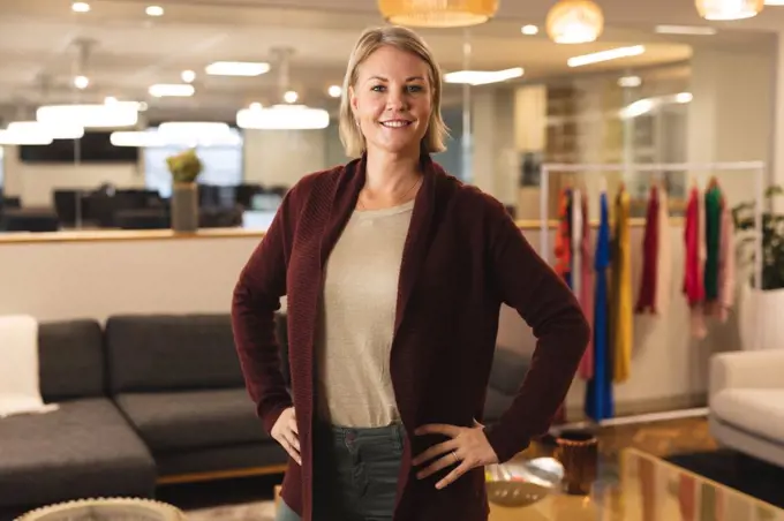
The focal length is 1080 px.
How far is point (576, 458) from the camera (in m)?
3.71
